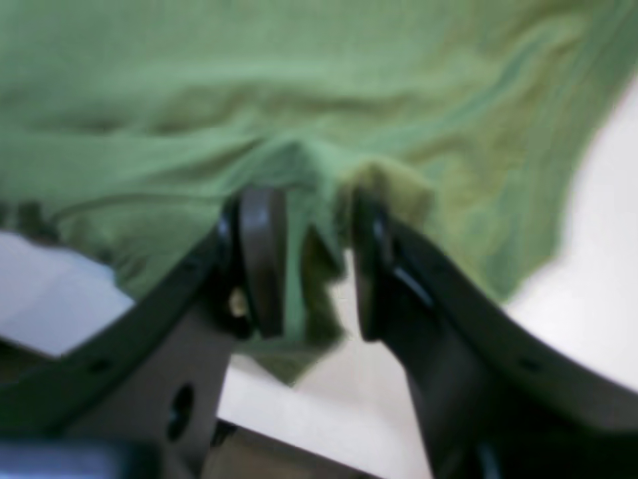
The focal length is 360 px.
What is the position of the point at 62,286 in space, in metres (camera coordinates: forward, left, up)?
(0.211, 0.150, -0.027)

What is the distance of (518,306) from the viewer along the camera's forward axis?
18.3cm

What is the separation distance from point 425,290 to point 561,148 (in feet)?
0.465

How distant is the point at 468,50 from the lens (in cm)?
16.9

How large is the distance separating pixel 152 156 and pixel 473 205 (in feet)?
0.509

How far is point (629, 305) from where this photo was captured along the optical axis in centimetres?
18.2

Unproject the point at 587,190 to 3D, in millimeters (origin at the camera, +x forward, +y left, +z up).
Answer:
(181, -134, 24)

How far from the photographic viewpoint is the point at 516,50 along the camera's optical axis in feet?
0.548

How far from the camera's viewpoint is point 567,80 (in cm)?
16.7

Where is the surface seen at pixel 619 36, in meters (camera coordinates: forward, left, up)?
(0.170, -0.141, 0.095)

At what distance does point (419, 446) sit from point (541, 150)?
16.1cm

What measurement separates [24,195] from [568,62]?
10.55 inches

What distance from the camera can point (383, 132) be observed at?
0.172 meters

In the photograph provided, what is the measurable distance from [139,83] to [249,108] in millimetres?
57

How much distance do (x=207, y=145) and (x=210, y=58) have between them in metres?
0.044

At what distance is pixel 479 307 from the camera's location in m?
0.069

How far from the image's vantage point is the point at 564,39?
16.5 cm

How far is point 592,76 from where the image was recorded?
167mm
